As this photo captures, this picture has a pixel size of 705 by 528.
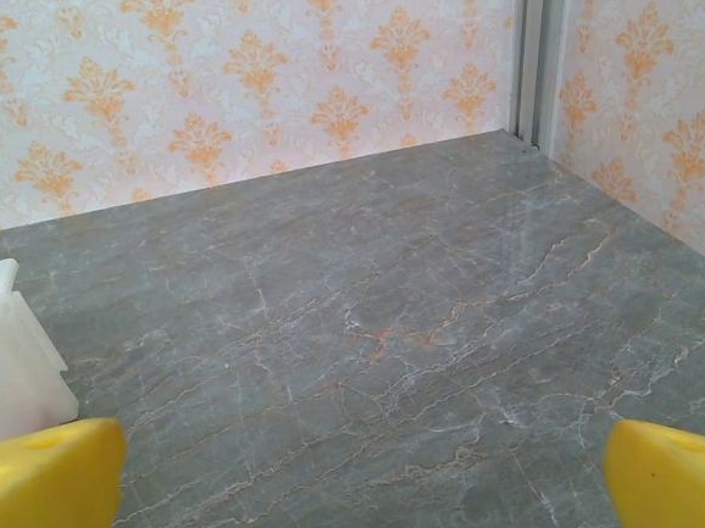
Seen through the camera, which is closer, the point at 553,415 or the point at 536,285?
the point at 553,415

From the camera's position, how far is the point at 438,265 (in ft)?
1.033

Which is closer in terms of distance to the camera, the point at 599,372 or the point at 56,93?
the point at 599,372

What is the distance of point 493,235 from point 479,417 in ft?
0.515

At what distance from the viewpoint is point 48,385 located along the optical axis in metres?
0.217

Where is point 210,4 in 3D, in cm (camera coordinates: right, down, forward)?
(-12.4, -22.7, 41.6)

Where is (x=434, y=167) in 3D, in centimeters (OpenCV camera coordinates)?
(7.7, -9.0, 44.4)

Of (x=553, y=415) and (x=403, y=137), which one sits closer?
(x=553, y=415)

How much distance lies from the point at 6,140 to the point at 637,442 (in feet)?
1.725

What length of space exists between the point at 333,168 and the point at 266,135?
0.079 metres

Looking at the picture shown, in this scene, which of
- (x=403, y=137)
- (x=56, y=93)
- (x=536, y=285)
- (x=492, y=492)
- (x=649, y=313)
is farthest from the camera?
(x=403, y=137)

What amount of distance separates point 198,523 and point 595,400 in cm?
17.9

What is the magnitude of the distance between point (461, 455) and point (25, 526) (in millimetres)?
167

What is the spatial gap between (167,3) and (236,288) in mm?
268

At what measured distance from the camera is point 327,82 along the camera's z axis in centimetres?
47.0

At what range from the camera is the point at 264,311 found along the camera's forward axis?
0.977ft

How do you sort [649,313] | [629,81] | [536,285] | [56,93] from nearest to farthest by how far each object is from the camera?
[649,313], [536,285], [629,81], [56,93]

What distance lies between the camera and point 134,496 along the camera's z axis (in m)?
0.204

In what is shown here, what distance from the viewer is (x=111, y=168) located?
0.467 meters

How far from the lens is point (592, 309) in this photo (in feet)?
0.862

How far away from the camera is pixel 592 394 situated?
0.217 metres

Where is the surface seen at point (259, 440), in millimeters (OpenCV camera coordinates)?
(-43, 81, 219)

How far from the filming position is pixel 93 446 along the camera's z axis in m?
0.084
